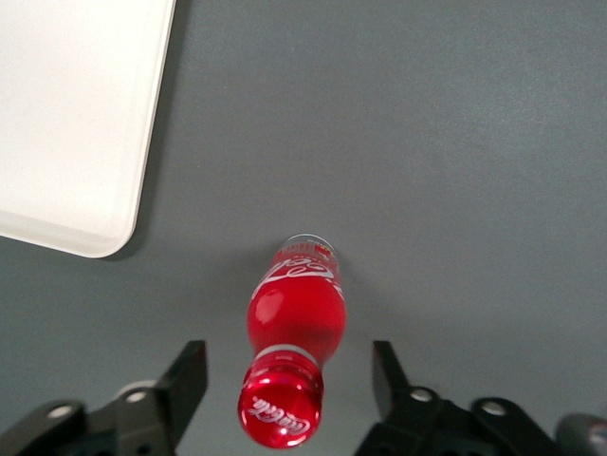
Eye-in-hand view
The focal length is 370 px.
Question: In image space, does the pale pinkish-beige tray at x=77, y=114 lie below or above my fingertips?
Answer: above

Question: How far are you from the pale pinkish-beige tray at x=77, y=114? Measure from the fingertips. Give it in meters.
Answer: 0.254

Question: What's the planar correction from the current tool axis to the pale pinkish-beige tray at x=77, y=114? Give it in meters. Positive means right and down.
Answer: [-0.170, -0.124]

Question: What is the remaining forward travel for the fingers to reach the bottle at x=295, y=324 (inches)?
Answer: 0.4

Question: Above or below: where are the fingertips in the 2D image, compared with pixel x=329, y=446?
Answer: above

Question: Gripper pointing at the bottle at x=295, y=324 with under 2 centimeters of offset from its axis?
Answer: yes

